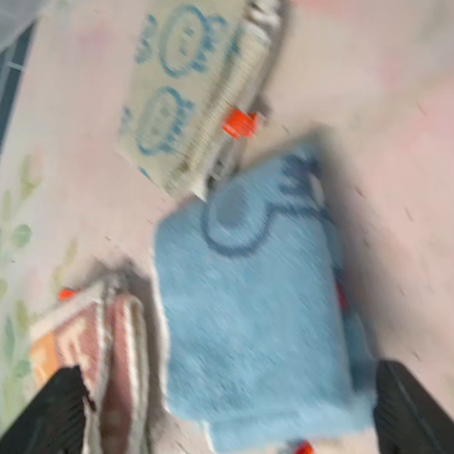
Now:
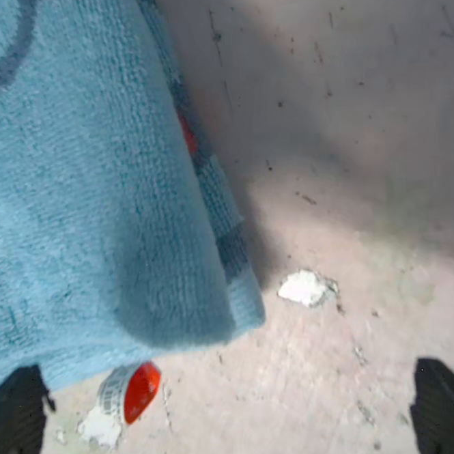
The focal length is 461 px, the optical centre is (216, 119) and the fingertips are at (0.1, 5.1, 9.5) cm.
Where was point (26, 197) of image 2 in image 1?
[253, 315]
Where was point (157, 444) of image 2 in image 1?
out of view
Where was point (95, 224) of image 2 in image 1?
[287, 337]
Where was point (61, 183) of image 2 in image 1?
[272, 311]
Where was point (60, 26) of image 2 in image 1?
[282, 231]
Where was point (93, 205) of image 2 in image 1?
[287, 326]
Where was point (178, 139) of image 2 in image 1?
[334, 299]
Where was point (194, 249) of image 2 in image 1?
[336, 360]
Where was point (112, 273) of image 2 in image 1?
[292, 366]
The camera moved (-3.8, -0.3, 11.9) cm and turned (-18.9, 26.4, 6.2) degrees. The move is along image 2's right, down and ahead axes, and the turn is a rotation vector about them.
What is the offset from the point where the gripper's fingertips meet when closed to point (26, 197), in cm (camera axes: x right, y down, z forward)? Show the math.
Match in image 1: (253, 315)
Lens distortion: small, but non-square pixels can throw off triangulation
Depth ≈ 13.2 cm
Right of the camera = (x - centre x) × depth / focal length = (26 - 216) × 13.2 / 461 = -5.4 cm
Down from the camera = (y - centre y) × depth / focal length = (197 - 119) × 13.2 / 461 = 2.2 cm
Offset = (right, down, depth) - fingertips = (-5.4, 2.2, 13.2) - (0.1, 5.1, 9.5) = (-5.5, -2.9, 3.7) cm
If I closed now, would that point be between the fingertips? no
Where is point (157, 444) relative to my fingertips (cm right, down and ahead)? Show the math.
Match in image 1: out of view, so can't triangulate
Depth ≈ 15.8 cm
Right of the camera ≈ -2.1 cm
Down from the camera ≈ 10.4 cm
Offset = (right, down, depth) - fingertips = (-2.1, 10.4, 15.8) - (0.1, 5.1, 9.5) = (-2.2, 5.3, 6.3) cm
If I closed now, would that point be between the fingertips? no
